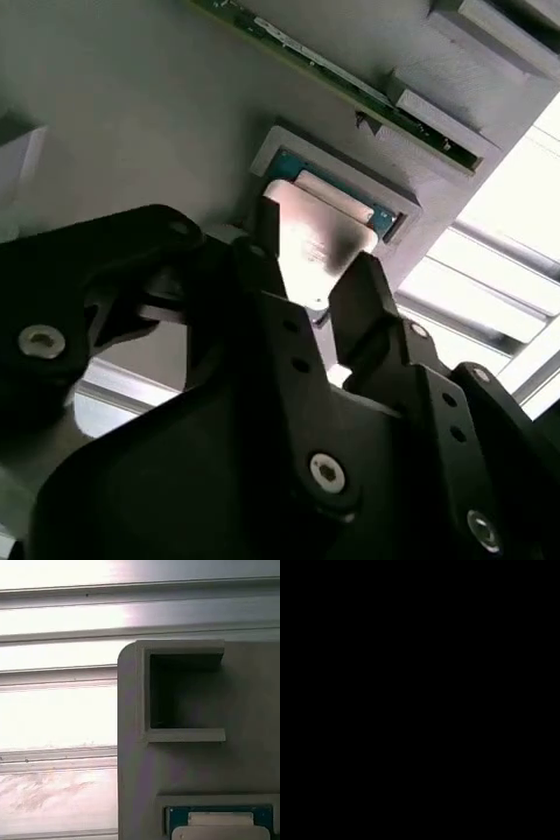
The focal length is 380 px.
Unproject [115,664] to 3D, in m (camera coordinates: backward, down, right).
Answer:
(-0.192, -0.017, -0.011)

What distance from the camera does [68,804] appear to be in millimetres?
189

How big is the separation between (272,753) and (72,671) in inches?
4.13

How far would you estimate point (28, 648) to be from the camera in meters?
0.199

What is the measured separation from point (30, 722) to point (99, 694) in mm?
36

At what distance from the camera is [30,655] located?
0.199 m

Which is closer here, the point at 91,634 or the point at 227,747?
the point at 227,747

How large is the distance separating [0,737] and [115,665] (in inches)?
2.60

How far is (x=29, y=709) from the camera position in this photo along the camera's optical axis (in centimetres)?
19.6

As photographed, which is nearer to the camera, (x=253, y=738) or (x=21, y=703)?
(x=253, y=738)

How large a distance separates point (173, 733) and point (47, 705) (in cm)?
7.9

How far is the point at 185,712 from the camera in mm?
180

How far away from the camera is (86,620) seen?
197 millimetres

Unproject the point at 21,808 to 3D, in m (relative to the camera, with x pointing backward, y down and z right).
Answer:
(-0.192, 0.053, -0.057)

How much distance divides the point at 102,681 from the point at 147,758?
4.4 centimetres

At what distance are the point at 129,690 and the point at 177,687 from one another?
0.023 meters

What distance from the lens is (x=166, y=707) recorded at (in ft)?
0.583

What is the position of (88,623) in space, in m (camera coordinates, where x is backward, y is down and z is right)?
(-0.197, -0.038, -0.025)

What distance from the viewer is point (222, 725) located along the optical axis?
6.96 inches

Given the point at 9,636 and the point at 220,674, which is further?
the point at 9,636

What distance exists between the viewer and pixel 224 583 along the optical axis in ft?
0.622
